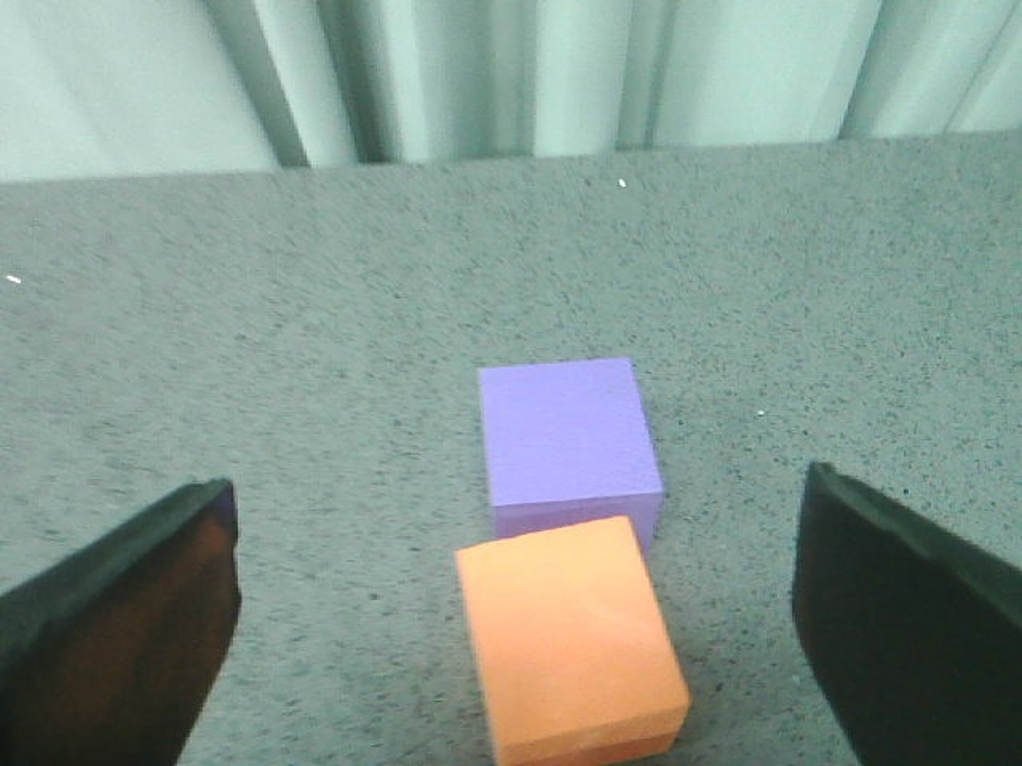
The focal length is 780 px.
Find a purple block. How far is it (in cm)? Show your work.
Location: (569, 446)
Opposite edges: (487, 464), (653, 451)
Size in pixels = √((653 − 487)² + (464 − 451)²) = 167 px
Physical size ≈ 5.9 cm
Distance = focal length × physical size / size in pixels = 780 × 5.9 / 167 = 27.6 cm
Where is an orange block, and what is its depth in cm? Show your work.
Location: (580, 671)
Opposite edges: (478, 666), (664, 629)
Size in pixels = √((664 − 478)² + (666 − 629)²) = 190 px
Physical size ≈ 5.8 cm
Distance = focal length × physical size / size in pixels = 780 × 5.8 / 190 = 23.8 cm
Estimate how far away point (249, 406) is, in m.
0.37
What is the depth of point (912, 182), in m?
0.47
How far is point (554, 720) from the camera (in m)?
0.22
